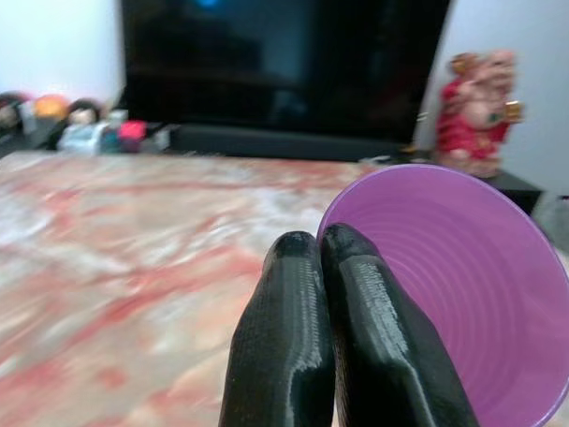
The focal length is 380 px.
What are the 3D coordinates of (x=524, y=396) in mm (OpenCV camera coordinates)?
(63, 48, 99)

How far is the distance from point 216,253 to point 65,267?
0.160 metres

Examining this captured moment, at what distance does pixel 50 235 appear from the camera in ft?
1.486

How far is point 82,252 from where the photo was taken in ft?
1.413

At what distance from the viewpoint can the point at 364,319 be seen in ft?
0.203

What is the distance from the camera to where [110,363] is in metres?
0.305

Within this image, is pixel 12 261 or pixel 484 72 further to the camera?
pixel 484 72

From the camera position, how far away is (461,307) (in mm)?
135

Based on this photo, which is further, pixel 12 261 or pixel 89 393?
pixel 12 261

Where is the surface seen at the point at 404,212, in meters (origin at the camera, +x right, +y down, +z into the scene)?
(0.043, 0.000, 0.137)

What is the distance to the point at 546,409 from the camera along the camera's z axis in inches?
3.61

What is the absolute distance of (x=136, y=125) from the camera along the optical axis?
118.2cm

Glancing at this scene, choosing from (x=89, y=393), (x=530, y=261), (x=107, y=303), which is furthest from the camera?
(x=107, y=303)

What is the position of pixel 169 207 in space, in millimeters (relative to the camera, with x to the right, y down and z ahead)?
(-163, -8, 545)

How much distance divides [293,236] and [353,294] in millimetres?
26

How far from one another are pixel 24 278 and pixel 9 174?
0.296 metres

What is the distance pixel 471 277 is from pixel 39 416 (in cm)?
29.1

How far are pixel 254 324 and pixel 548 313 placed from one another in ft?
0.317

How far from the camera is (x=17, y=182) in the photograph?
0.574 meters

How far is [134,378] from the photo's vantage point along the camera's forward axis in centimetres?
29.5

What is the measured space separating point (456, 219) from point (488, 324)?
0.119 feet

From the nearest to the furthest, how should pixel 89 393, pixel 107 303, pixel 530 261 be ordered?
1. pixel 530 261
2. pixel 89 393
3. pixel 107 303

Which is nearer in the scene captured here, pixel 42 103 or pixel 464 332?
pixel 464 332
